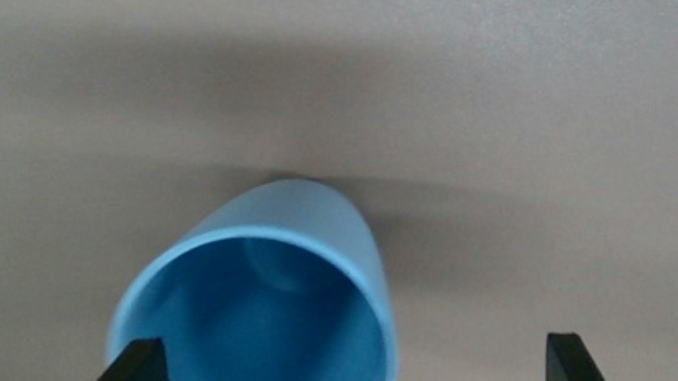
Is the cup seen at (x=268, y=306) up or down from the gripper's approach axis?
down

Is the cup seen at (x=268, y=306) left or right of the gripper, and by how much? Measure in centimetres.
left 4 cm

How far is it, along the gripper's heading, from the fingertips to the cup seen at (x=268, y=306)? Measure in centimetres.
9 cm

